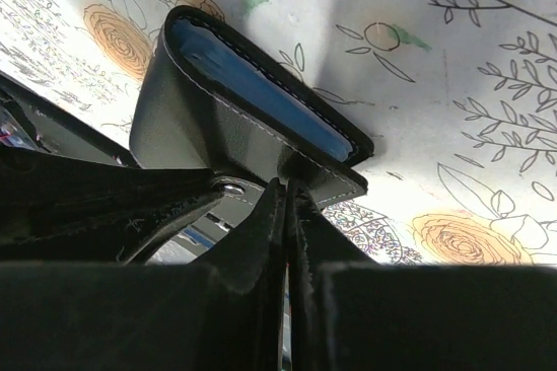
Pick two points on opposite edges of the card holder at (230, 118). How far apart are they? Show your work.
Real size ≈ 7.4 cm
Edge pixels: (143, 82), (361, 132)
Size in pixels = √((361 - 143)² + (132 - 82)²) = 224 px
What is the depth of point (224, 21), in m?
0.127
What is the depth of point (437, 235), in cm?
15.4
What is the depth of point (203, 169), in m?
0.160
